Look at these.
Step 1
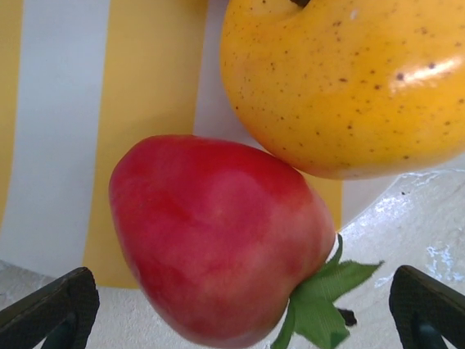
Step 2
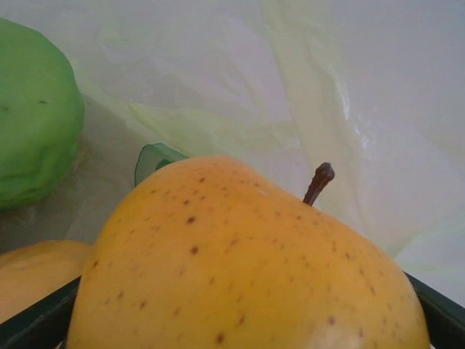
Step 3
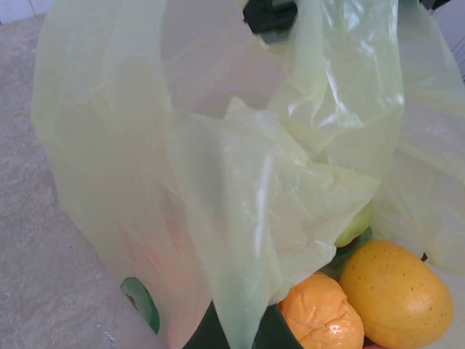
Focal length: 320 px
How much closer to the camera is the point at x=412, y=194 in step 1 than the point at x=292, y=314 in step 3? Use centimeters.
6.4
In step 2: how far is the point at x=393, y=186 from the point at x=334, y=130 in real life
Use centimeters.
6.1
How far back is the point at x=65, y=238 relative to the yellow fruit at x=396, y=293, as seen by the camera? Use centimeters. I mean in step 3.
5.0
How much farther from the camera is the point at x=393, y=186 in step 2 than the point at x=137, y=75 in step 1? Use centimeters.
11.3
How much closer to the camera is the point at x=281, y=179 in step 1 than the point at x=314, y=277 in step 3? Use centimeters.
13.4
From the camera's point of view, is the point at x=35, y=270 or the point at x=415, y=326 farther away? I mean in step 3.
point at x=35, y=270
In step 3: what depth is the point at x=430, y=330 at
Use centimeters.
20.4
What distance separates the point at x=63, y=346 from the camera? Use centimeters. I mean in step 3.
22.5
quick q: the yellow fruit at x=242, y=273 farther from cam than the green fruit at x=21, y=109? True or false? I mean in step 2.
False
